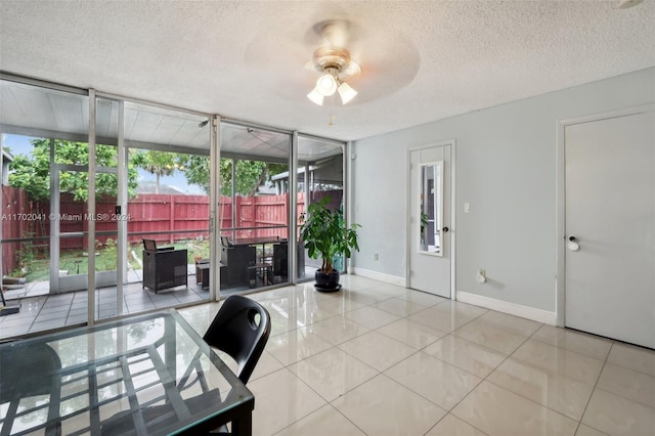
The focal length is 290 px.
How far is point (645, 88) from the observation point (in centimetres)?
258

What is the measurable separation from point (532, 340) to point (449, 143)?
249cm

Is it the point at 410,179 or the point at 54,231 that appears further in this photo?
the point at 410,179

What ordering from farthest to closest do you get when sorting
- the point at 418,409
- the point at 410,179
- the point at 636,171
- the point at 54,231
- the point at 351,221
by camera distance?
the point at 351,221 > the point at 410,179 > the point at 54,231 > the point at 636,171 > the point at 418,409

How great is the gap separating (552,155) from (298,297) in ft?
11.3

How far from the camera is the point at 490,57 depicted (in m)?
2.40

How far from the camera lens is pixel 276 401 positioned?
6.14ft

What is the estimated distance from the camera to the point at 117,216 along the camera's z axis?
3215 mm

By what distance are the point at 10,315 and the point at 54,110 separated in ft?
7.25

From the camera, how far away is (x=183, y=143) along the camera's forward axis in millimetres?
3920

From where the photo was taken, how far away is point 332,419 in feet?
5.62

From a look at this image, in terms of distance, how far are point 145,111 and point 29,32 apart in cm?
147

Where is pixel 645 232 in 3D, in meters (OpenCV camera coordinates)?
(2.82, 0.13, 2.59)

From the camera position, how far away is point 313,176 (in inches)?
214

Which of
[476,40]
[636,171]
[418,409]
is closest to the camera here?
[418,409]

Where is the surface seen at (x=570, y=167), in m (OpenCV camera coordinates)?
(2.48, -0.52, 2.98)

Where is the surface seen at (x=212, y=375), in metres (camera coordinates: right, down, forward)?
(-0.40, 0.55, 1.02)

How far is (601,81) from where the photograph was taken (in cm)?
280

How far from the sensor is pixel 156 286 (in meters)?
4.01

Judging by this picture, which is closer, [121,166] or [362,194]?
[121,166]

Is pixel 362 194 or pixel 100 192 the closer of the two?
pixel 100 192

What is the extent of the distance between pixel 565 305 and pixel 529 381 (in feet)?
4.59

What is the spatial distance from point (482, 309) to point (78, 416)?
3803mm
